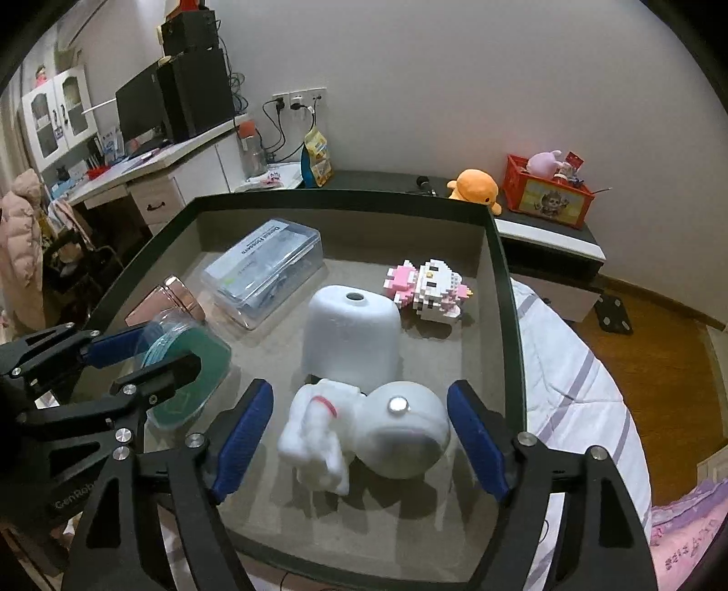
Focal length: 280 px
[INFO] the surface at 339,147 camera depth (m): 1.043
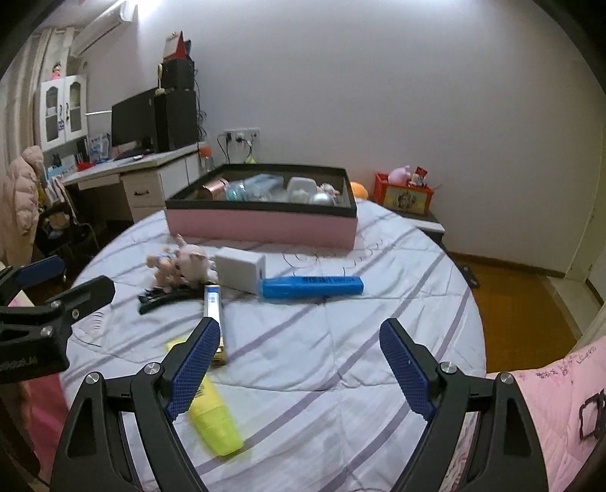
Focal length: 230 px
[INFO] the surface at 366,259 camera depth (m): 0.287
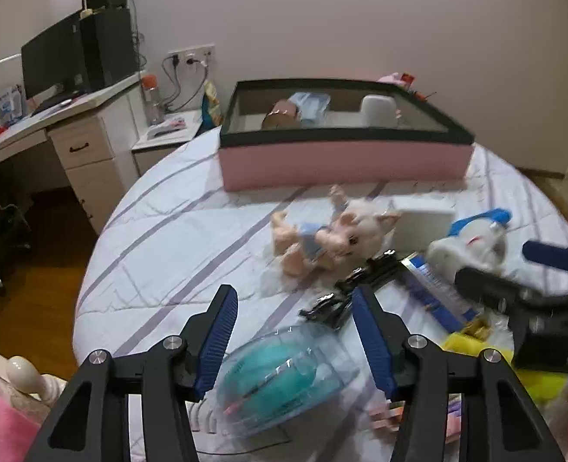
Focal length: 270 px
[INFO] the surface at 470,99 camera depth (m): 1.264
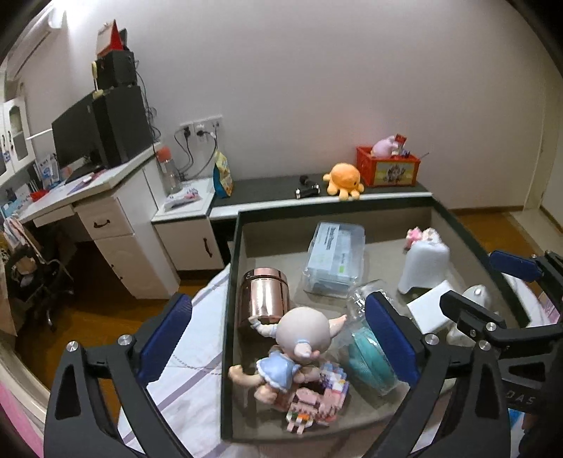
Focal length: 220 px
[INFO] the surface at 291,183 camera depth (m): 1.125
